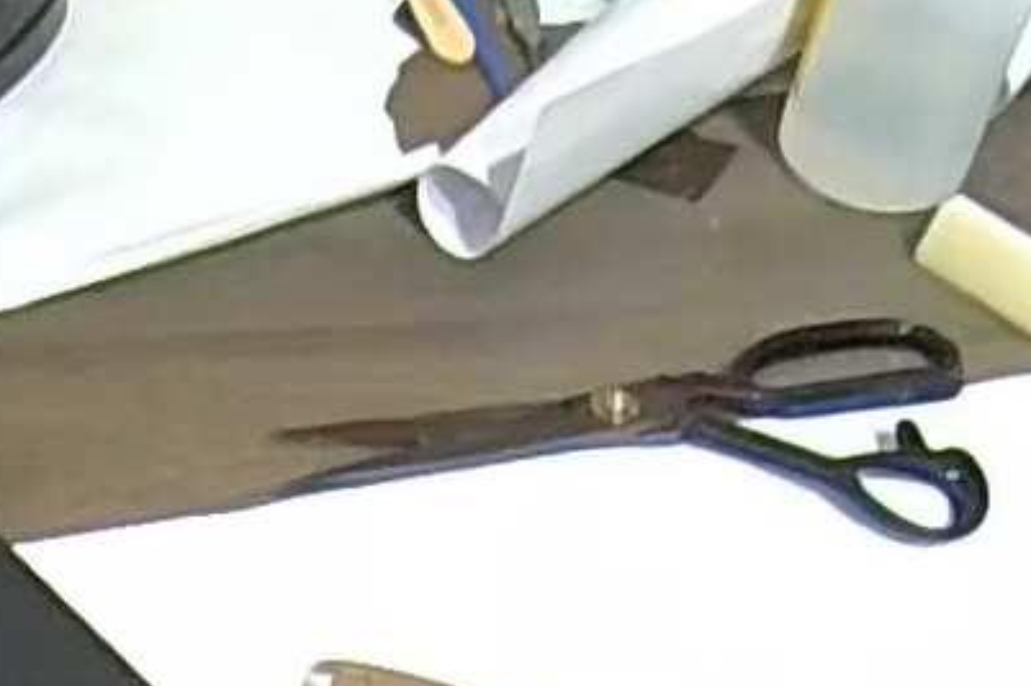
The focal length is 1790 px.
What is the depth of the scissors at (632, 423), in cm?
62.0
